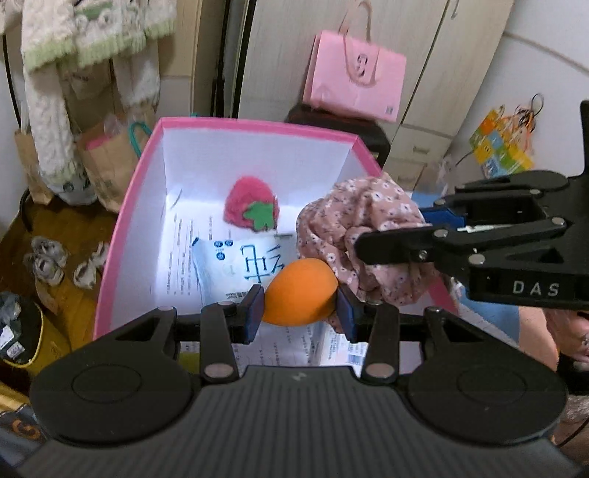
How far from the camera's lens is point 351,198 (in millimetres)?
148

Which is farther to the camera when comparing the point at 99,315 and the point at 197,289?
the point at 197,289

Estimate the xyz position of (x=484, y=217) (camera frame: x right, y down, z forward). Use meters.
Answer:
(0.119, -0.006, 0.146)

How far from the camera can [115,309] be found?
0.117 m

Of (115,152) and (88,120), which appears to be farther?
(88,120)

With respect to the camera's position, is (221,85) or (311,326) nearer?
(311,326)

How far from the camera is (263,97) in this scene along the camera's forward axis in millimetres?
892

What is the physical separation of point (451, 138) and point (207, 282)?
1.328 m

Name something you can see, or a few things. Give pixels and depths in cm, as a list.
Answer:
- plush red strawberry [252,204]: 26.3 cm
- pink paper bag [353,77]: 76.7 cm
- orange egg-shaped sponge [300,292]: 14.1 cm
- pink box [125,206]: 14.6 cm
- cloth [361,221]: 14.0 cm

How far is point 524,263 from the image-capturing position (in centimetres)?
7.4

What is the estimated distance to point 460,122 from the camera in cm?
106.7

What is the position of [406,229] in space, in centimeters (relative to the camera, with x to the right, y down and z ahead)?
(5.1, 0.1, 12.3)

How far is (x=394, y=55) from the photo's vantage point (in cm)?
74.8

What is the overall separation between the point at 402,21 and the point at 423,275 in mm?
990

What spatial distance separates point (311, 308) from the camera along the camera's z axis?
13.9 cm

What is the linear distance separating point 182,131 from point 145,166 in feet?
0.213

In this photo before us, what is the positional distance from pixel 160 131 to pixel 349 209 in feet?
0.603

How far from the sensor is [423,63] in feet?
2.761
